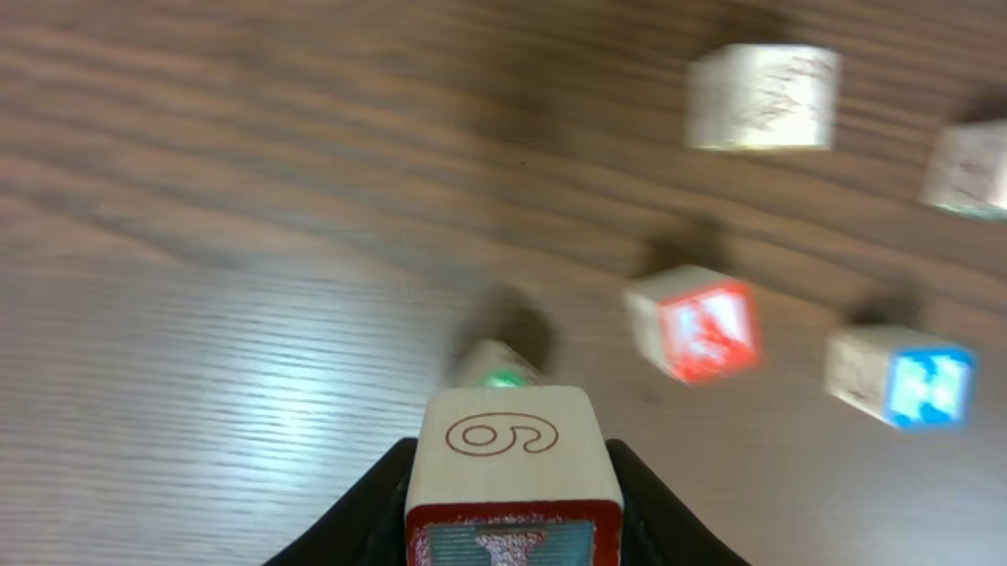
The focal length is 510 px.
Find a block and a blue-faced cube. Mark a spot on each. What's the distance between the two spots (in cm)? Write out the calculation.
Block: at (515, 496), depth ≈ 6.9 cm
Blue-faced cube: at (900, 371), depth ≈ 18.5 cm
Difference in the image plane ≈ 14.3 cm
Depth difference = 18.5 − 6.9 = 11.6 cm
Total distance = √(difference in the image plane² + depth difference²) = √(14.3² + 11.6²) = 18.4 cm
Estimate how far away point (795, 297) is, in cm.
20.7
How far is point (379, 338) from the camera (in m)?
0.190
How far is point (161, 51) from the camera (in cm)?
16.4
